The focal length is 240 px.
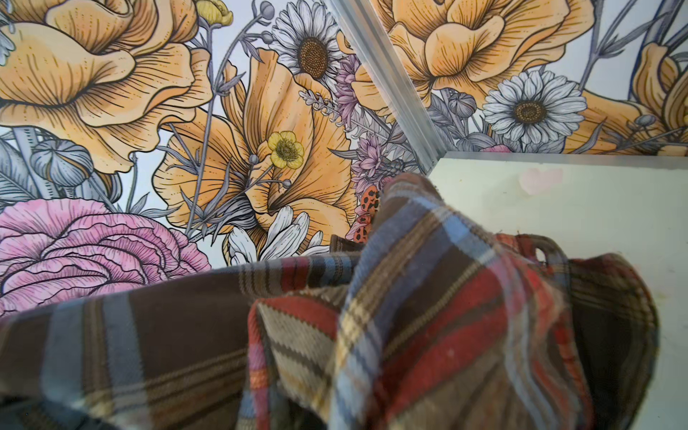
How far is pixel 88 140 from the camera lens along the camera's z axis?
0.287 meters

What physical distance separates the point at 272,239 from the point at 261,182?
9.6cm

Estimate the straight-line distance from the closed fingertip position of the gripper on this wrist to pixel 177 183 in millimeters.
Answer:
350

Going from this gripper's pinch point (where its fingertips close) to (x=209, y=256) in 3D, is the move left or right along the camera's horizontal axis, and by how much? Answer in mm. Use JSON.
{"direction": "left", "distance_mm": 203}

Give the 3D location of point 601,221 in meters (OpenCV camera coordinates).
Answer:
(0.308, -0.008, 0.280)

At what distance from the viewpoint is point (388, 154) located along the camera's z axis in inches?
20.08

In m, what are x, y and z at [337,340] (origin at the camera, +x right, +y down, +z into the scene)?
(0.000, 0.028, 0.064)

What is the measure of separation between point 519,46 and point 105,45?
1.607 ft

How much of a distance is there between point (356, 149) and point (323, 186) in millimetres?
97

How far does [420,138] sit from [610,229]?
1.092 ft

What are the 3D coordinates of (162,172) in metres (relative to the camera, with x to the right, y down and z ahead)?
(-0.238, -0.071, 0.329)

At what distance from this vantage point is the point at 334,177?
460 mm

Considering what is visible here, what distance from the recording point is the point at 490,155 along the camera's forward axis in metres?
0.443

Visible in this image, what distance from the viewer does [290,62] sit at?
372 mm

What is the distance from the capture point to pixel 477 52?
1.105ft

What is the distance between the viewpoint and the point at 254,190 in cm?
39.3

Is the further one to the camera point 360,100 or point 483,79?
point 360,100

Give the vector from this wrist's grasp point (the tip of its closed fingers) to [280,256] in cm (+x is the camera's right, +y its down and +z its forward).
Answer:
(-10.4, -0.1, 35.1)

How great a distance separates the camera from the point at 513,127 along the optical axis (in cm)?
39.0

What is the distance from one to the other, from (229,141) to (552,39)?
1.384ft

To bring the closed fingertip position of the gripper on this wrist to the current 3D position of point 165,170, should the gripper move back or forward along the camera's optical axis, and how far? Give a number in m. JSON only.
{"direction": "forward", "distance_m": 0.235}

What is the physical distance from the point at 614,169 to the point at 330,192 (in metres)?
0.393

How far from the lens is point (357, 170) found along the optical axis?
1.577 feet

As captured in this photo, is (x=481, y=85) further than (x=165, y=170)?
Yes

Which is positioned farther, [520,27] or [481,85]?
[481,85]

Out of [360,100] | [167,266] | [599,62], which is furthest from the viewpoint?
[360,100]

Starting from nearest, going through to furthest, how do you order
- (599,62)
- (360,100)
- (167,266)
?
(599,62) < (167,266) < (360,100)
